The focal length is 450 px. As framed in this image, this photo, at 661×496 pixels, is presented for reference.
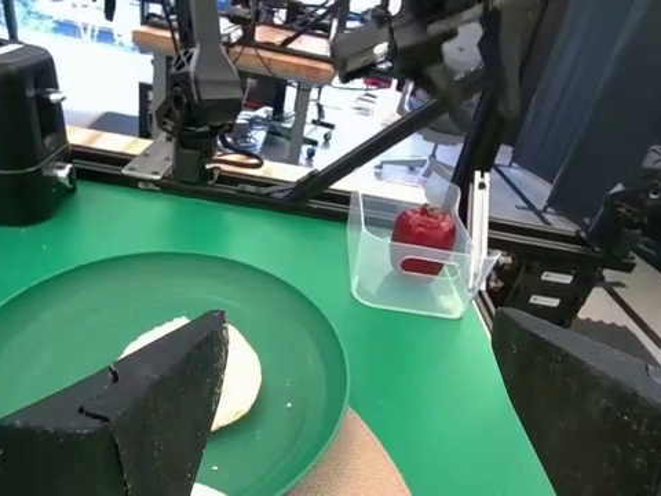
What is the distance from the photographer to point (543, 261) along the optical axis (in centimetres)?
64.9

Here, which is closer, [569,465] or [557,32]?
[569,465]

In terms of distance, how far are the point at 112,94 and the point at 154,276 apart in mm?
3595

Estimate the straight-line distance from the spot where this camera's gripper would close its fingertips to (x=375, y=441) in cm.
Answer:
24.2

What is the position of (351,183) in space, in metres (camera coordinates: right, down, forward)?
(0.031, -0.093, 0.652)

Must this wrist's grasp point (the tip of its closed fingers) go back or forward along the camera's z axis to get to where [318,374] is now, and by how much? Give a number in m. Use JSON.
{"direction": "forward", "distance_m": 0.228}

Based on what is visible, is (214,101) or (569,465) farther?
(214,101)

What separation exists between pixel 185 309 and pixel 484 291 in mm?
344

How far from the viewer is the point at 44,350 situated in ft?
1.011

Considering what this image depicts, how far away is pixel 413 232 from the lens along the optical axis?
18.52 inches

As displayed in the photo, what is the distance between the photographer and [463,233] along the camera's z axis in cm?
53.9

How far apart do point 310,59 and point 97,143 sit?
4.336ft

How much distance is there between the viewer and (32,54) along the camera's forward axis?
440 millimetres

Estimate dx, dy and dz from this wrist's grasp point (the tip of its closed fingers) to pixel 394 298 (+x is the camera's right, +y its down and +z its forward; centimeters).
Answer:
(5.7, 3.1, 34.6)

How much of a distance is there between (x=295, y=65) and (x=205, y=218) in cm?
138.8

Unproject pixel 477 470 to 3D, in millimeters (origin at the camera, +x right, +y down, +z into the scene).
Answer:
(105, 160, 319)

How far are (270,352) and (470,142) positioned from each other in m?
0.381

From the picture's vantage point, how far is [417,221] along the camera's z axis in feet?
1.555

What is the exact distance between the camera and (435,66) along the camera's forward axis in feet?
1.149

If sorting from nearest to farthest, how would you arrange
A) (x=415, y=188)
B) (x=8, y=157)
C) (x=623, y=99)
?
(x=8, y=157)
(x=415, y=188)
(x=623, y=99)

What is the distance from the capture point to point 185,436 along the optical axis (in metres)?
0.080

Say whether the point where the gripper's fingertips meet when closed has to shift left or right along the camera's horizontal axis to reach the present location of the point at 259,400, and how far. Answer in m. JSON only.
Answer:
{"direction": "left", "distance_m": 0.059}

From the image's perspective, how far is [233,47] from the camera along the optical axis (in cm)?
169.9

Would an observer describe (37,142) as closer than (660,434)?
No

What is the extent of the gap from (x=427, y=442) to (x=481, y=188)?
358 millimetres

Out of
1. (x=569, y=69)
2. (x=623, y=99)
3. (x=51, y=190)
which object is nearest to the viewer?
(x=51, y=190)

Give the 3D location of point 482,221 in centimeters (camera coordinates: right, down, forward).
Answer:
(19.1, -3.4, 56.6)
